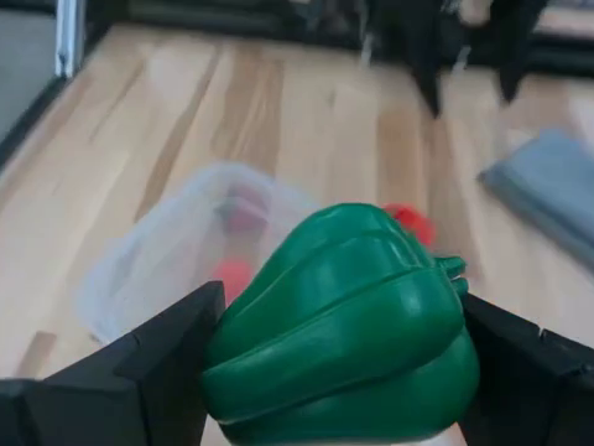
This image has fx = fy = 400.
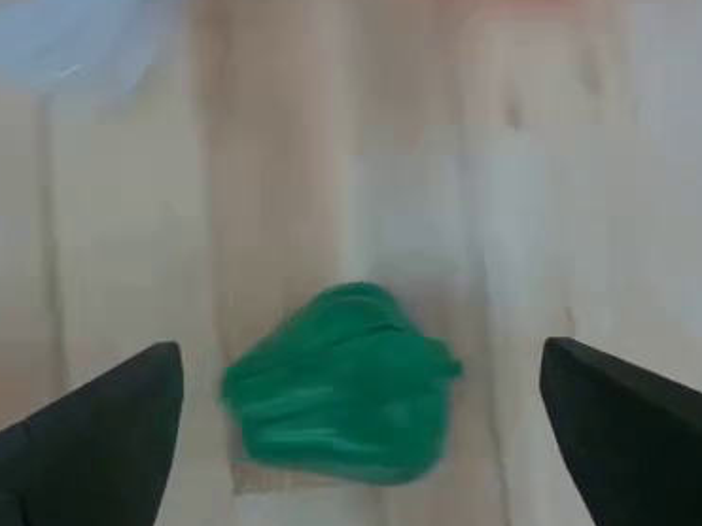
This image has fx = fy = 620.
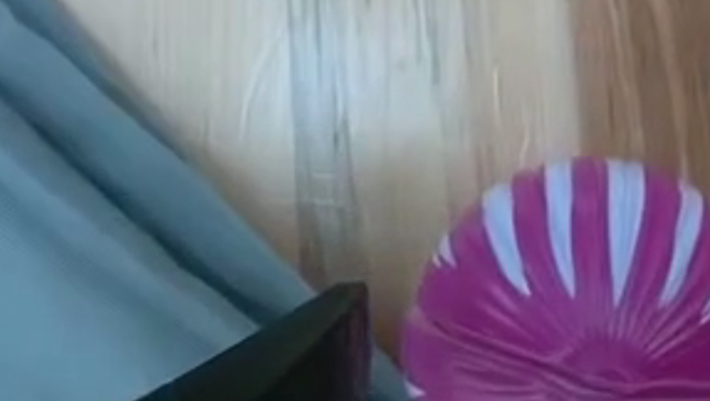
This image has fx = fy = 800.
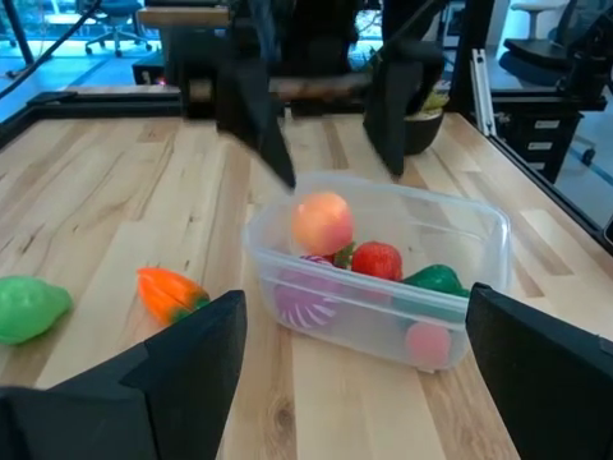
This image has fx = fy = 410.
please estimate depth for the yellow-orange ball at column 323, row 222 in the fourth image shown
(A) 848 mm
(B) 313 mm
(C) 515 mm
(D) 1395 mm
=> B
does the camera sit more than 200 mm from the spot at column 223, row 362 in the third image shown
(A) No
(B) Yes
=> A
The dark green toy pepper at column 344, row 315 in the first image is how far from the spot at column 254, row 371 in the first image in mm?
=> 21 mm
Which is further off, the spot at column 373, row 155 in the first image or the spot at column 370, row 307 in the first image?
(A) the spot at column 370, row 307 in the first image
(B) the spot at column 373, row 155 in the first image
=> B
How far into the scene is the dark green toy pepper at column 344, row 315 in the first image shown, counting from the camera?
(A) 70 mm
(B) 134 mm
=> A
